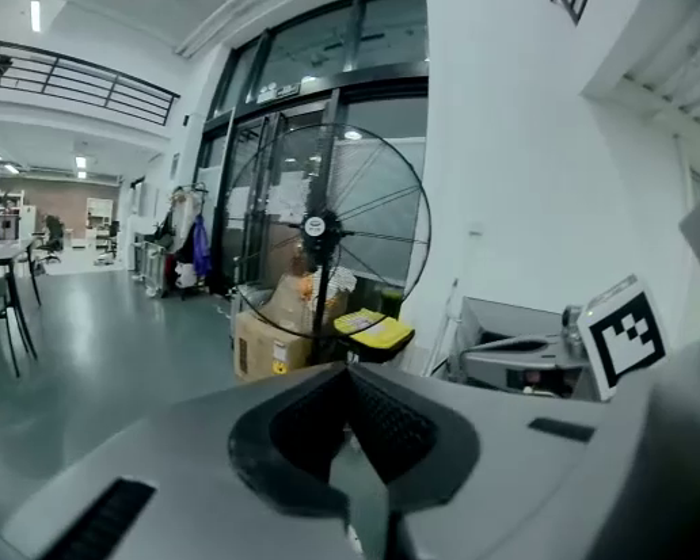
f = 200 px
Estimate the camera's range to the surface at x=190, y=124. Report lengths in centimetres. 235.4 centimetres
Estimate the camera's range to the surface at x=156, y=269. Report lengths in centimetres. 211.1 centimetres
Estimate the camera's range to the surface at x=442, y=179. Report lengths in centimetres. 115.4 centimetres
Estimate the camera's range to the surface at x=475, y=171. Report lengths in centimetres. 106.8 centimetres
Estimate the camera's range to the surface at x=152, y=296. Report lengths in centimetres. 210.0 centimetres
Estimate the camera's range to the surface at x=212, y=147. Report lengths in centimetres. 267.8 centimetres
